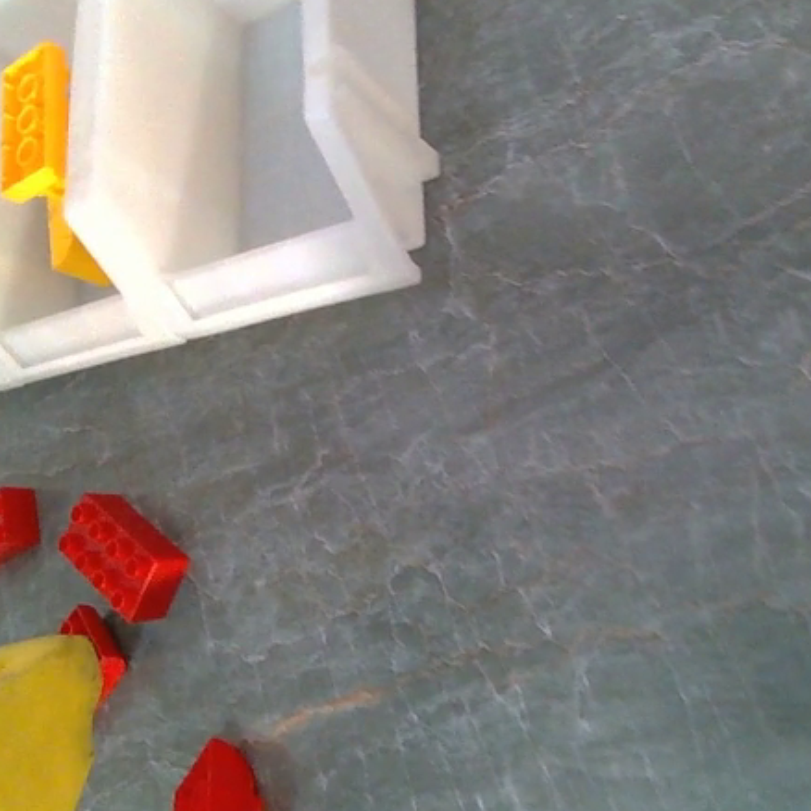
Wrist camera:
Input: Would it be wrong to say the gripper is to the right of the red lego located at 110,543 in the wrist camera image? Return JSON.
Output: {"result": "no"}
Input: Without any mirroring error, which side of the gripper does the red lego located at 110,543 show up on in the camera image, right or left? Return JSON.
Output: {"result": "left"}
